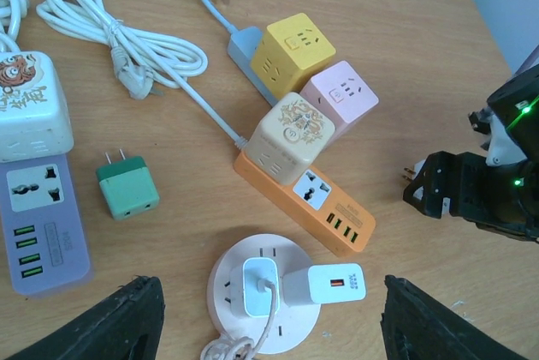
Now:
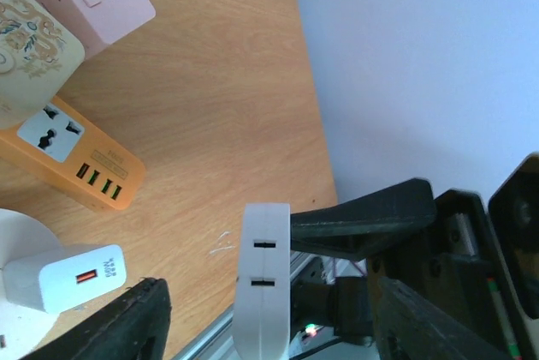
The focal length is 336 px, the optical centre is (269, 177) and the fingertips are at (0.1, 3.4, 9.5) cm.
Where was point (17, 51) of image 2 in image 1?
[300, 129]
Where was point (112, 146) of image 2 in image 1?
[350, 201]
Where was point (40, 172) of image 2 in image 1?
[302, 221]
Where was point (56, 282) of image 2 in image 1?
[318, 279]
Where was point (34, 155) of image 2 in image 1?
[301, 204]
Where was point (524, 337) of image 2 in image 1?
out of view
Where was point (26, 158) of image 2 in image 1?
[296, 206]
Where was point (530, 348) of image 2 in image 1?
out of view
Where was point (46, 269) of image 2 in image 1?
[312, 269]
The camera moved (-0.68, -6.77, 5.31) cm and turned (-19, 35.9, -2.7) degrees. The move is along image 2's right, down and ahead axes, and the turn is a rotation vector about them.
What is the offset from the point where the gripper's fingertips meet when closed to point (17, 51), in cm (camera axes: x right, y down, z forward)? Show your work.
In image 1: (300, 129)
Lens distortion: small
Corrected for the turn = (300, 129) rotated by (19, -35.9, 2.7) degrees = (63, -23)
Shift in y = -23 - 51 = -74 px
Pixels from centre = -23 - 177 = -200 px
Depth = (focal length * move down - pixels from centre * move ahead) / shift = (336 * (-6.77) - (-200) * 5.31) / (-74) = (-2274.72 - (-1062)) / (-74) = -1212.72 / (-74) = 16.4 cm
Right of the camera: about -12.5 cm
Down from the camera: about -6.2 cm
Offset = (right, down, depth) - fingertips = (-12.5, -6.2, 16.4) - (0.1, 3.4, 9.5) = (-12.6, -9.6, 6.9) cm
If I closed now, would that point be between the fingertips? no
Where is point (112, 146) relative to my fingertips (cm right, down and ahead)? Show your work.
In image 1: (350, 201)
Lens distortion: small
Corrected for the turn = (350, 201) rotated by (19, -35.9, 2.7) degrees = (129, 80)
Shift in y = 80 - 146 = -66 px
Pixels from centre = 80 - 177 = -97 px
Depth = (focal length * move down - pixels from centre * move ahead) / shift = (336 * (-6.77) - (-97) * 5.31) / (-66) = (-2274.72 - (-515.07)) / (-66) = -1759.65 / (-66) = 26.7 cm
Right of the camera = (x - centre x) * depth / focal length = (112 - 269) * 26.7 / 336 = -12.5 cm
Down from the camera = (y - centre y) * depth / focal length = (146 - 177) * 26.7 / 336 = -2.5 cm
Offset = (right, down, depth) - fingertips = (-12.5, -2.5, 26.7) - (0.1, 3.4, 9.5) = (-12.6, -5.9, 17.2) cm
If I closed now, would that point be between the fingertips? no
